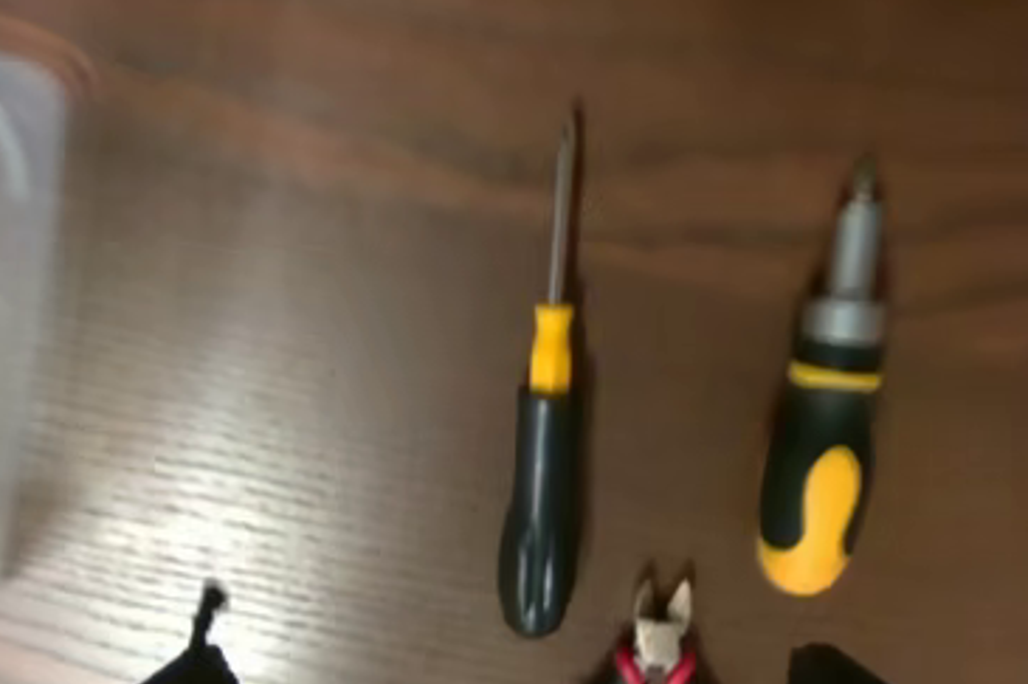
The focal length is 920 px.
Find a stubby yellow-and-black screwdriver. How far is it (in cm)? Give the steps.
Position in the image: (823, 432)
Endpoints: (797, 596), (869, 162)
Span in the image = √((869 − 797)² + (596 − 162)²) = 440 px
Real span ≈ 12.3 cm
Distance from the camera = focal length × real span / span in the image = 920 × 12.3 / 440 = 25.7 cm
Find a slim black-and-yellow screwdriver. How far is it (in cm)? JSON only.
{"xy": [542, 448], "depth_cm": 25.7}
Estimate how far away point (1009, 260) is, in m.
0.26
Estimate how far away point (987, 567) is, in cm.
29.2
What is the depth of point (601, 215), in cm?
25.5
